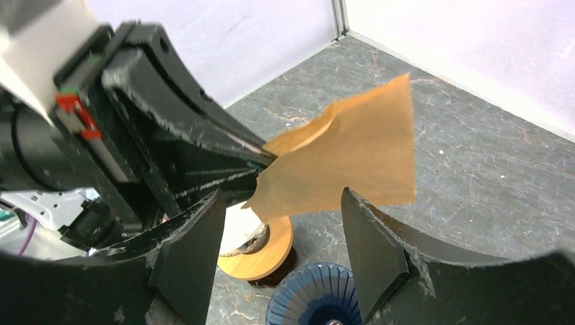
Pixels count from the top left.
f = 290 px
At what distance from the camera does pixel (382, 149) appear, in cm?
About 14.6cm.
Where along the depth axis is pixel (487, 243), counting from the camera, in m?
I'd say 0.411m.
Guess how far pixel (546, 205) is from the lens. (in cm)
Maybe 41.9cm.
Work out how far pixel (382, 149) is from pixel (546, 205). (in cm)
43.2cm
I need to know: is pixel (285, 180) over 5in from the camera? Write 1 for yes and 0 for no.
1
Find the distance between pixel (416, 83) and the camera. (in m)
The depth is 0.642m.
